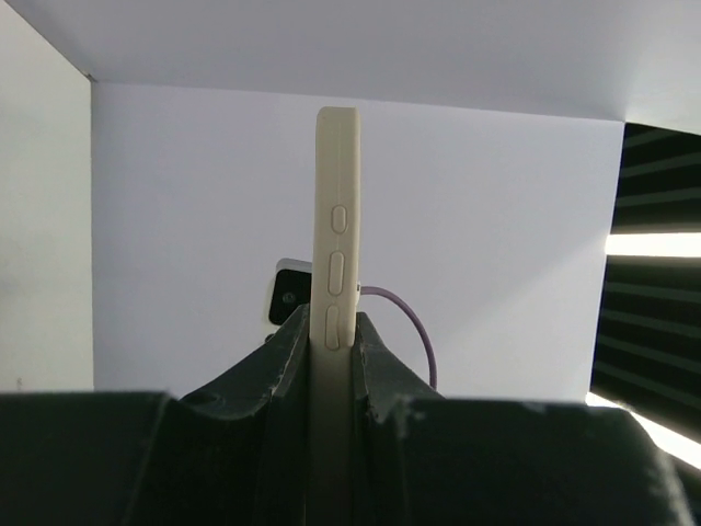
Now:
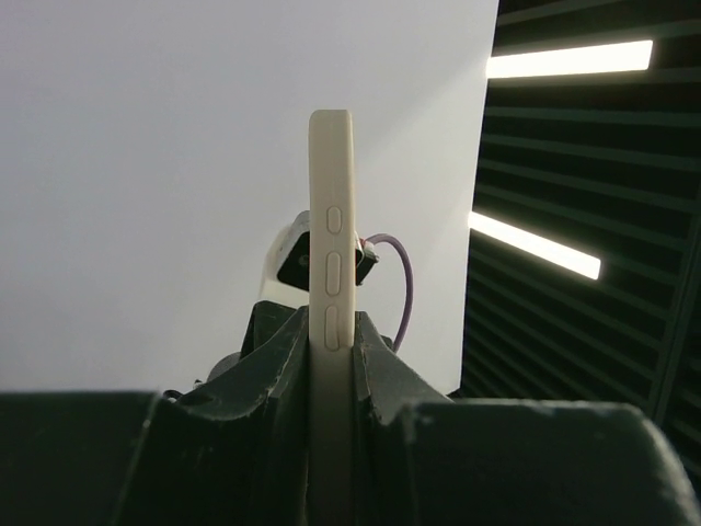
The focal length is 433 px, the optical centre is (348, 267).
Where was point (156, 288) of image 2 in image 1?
hidden
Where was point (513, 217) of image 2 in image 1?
[638, 402]
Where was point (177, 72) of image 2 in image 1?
hidden
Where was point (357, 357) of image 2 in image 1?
on the gripper
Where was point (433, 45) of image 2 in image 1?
[560, 224]
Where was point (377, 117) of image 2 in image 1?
[503, 283]
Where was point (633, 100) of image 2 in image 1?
out of view
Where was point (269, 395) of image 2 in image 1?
on the gripper
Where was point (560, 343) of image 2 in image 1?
out of view
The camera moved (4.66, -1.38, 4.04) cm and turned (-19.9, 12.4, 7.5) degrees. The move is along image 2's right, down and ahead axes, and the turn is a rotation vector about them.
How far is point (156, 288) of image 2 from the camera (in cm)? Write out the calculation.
In image 1: hidden, so can't triangulate
Depth by eye ≈ 70.5 cm
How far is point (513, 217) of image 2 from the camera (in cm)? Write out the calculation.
In image 1: (638, 402)
Lens distortion: small
Without the rotation = (638, 402) rotated by (19.9, -12.4, -7.5) degrees = (515, 214)
Parallax in y = 214 - 217 = -3 px, too small to triangulate
Depth by eye ≈ 256.1 cm
